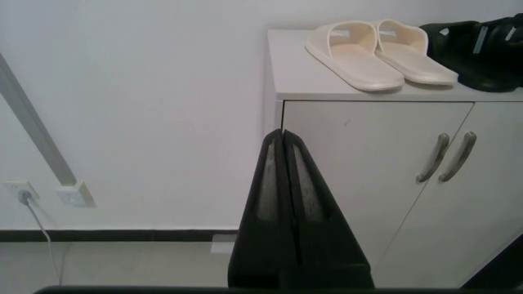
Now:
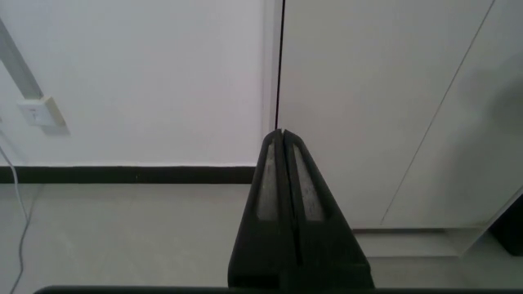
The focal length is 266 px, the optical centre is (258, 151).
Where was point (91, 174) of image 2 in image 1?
[113, 235]
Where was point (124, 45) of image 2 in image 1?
[147, 151]
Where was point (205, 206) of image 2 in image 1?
[211, 263]
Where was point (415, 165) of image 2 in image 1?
[376, 266]
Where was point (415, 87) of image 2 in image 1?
[373, 232]
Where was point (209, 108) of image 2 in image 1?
[216, 191]
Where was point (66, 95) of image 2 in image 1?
[96, 183]
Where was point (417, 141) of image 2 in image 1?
[377, 255]
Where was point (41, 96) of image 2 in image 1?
[75, 183]
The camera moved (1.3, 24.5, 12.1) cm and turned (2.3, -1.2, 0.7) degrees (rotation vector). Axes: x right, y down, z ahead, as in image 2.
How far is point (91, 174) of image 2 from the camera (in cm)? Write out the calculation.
Same point in image 1: (113, 235)
Lens distortion: small
With the camera's turn undone = (113, 235) rotated by (-2.3, 1.2, -0.7) degrees = (119, 248)
Shift in y = 248 - 174 = 74 px
Pixels from centre = 248 - 151 = 97 px
Depth = (focal length * move down - pixels from centre * move ahead) / shift = (266 * 24.5 - 97 * 12.1) / 74 = (6517 - 1173.7) / 74 = 5343.3 / 74 = 72.2 cm
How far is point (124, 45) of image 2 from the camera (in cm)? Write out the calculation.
Same point in image 1: (147, 151)
Lens distortion: small
With the camera's turn undone = (147, 151) rotated by (-2.3, 1.2, -0.7) degrees = (153, 163)
Shift in y = 163 - 45 = 118 px
Pixels from centre = 163 - 151 = 12 px
Depth = (focal length * move down - pixels from centre * move ahead) / shift = (266 * 24.5 - 12 * 12.1) / 118 = (6517 - 145.2) / 118 = 6371.8 / 118 = 54.0 cm
